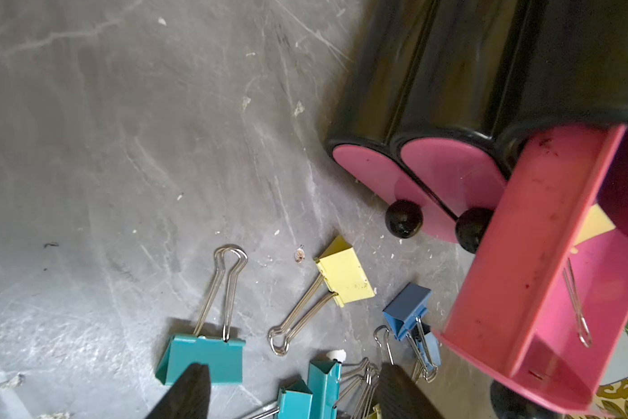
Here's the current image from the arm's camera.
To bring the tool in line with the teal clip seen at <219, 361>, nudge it left.
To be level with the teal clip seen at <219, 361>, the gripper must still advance 7.1 cm.
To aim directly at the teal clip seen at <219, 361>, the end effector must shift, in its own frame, down.
